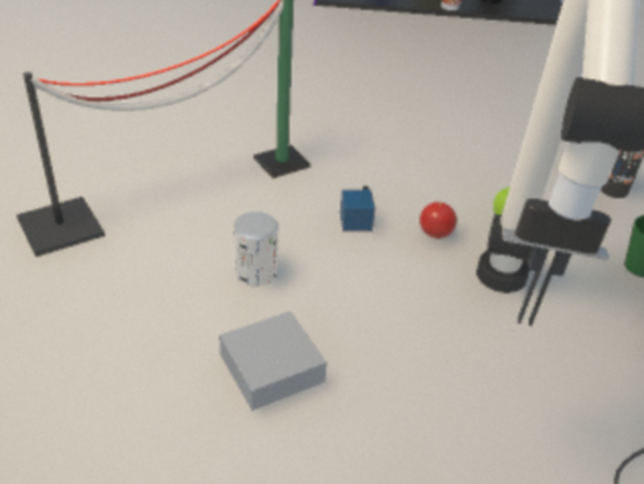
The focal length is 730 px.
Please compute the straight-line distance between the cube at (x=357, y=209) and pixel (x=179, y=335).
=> roughly 40.4 centimeters
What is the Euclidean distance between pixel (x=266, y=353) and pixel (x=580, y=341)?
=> Close to 51.4 centimeters.
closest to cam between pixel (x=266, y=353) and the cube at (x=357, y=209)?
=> Pixel (x=266, y=353) is nearer.
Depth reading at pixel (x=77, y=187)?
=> Depth: 142.6 centimeters.
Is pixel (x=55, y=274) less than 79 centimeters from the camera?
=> nope
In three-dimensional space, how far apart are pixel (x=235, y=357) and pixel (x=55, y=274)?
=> About 38.8 centimeters.
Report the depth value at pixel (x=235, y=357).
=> Depth: 105.7 centimeters.
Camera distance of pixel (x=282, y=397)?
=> I'd estimate 105.8 centimeters.
